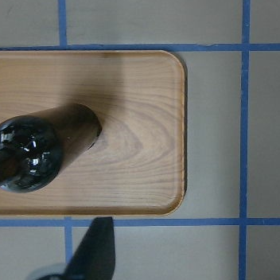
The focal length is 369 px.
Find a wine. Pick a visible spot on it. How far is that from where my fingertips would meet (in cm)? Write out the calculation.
Where the fingertips would meet: at (223, 225), depth ≈ 16.0 cm
Wine: at (22, 153), depth ≈ 32.2 cm
Forward = object depth − fingertip depth = 32.2 − 16.0 = 16.2 cm
Right of the fingertips ≈ -16.3 cm
Down from the fingertips ≈ -0.5 cm
Straight-line distance = √(forward² + right² + down²) = √(16.2² + (-16.3)² + (-0.5)²) = 23.0 cm
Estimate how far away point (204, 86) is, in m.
0.497
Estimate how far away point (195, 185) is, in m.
0.509
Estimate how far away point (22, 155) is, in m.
0.320
